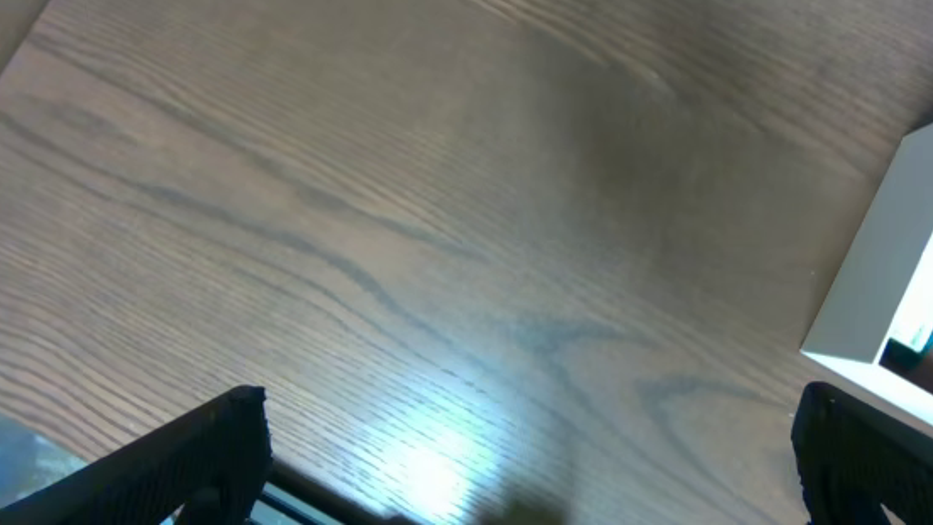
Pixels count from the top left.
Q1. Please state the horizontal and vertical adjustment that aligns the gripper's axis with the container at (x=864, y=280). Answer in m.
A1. Right: 0.232 m; down: 0.126 m.

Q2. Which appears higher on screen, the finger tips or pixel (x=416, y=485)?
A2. The finger tips.

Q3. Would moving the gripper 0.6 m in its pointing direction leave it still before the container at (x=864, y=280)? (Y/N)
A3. N.

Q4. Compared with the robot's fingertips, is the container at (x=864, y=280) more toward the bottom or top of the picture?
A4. Top.

